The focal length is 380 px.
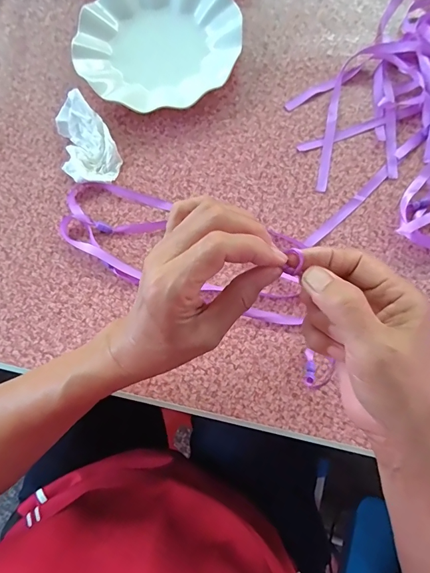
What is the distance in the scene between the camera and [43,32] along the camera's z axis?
0.449 metres

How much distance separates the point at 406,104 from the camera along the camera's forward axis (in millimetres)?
411

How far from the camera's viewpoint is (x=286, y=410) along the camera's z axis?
0.354m

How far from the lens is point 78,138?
1.353ft

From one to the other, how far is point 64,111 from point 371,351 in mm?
386

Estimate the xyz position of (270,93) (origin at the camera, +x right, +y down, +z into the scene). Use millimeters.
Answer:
(62, -218, 425)

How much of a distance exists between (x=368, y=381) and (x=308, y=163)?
0.879 feet

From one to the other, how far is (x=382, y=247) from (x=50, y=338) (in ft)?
1.133

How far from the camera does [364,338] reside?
21.0cm

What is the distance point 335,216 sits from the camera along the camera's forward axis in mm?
392

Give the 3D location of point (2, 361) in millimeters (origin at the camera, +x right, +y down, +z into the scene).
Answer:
(-208, 73, 372)

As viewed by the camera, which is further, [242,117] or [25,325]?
[242,117]

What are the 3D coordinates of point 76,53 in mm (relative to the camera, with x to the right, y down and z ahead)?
(-153, -258, 414)

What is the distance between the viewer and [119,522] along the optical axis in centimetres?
30.1

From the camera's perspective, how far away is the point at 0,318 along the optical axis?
381 millimetres

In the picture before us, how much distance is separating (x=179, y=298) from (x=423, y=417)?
153 mm

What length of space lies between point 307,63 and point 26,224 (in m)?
0.362

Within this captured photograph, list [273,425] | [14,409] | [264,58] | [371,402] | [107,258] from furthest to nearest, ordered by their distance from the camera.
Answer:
[264,58] → [107,258] → [273,425] → [14,409] → [371,402]

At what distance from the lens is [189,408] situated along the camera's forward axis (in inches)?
14.10

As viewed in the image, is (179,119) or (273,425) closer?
(273,425)

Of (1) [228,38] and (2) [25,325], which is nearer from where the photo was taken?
(2) [25,325]

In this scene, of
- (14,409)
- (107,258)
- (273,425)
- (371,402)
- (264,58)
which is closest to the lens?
(371,402)

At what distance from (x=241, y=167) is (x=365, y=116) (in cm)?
15.1
